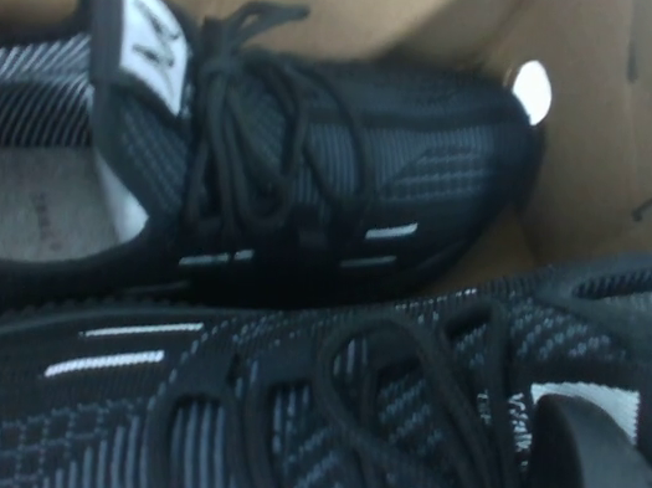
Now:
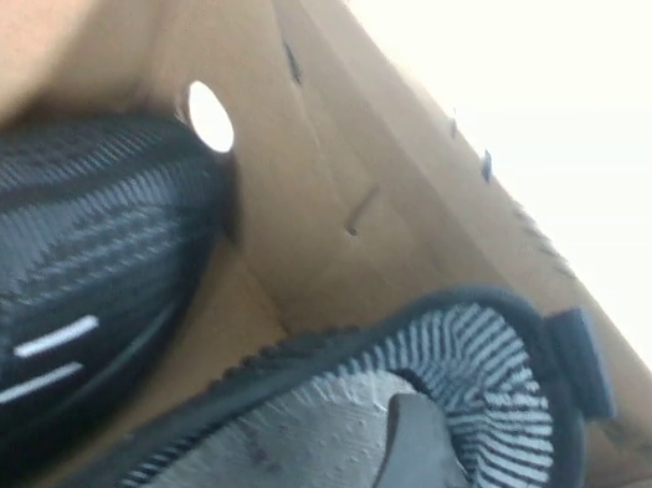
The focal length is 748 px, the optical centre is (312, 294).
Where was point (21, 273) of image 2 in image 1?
[384, 177]
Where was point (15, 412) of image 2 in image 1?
[347, 279]
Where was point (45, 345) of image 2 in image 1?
[382, 236]
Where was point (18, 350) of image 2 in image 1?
[367, 233]
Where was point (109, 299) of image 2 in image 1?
[428, 217]
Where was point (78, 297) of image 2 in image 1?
[412, 207]
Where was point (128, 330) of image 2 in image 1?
[431, 245]
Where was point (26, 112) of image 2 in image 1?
[389, 57]
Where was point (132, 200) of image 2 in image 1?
[466, 145]
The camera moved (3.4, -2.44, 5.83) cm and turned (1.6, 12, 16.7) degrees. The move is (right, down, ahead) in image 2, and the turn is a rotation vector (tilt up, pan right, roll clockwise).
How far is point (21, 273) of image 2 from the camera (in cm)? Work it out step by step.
In image 1: (384, 177)
Lens distortion: small
Corrected for the turn = (384, 177) rotated by (-1.6, -12, -16.7) degrees = (195, 204)
Disparity in x = 195 - 21 = 174 px
Pixels from centre = 195 - 312 = -117 px
Depth = (focal length · move right - pixels from centre · move ahead) / disparity = (748 · 3.4 - (-117) · 5.83) / 174 = (2543.2 - (-682.11)) / 174 = 3225.31 / 174 = 18.5 cm
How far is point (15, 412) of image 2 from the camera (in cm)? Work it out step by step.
In image 1: (347, 279)
Lens distortion: small
Corrected for the turn = (347, 279) rotated by (-1.6, -12, -16.7) degrees = (189, 313)
Disparity in x = 189 - 15 = 174 px
Pixels from centre = 189 - 312 = -123 px
Depth = (focal length · move right - pixels from centre · move ahead) / disparity = (748 · 3.4 - (-123) · 5.83) / 174 = (2543.2 - (-717.09)) / 174 = 3260.29 / 174 = 18.7 cm
